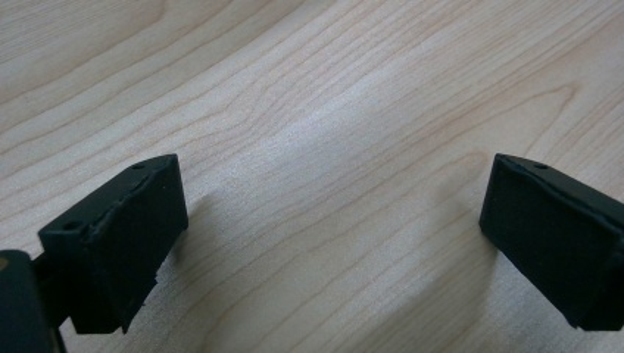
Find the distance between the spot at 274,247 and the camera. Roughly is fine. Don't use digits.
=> ten centimetres
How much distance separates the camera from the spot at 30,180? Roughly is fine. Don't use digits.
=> ten centimetres
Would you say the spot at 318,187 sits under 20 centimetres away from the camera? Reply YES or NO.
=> YES
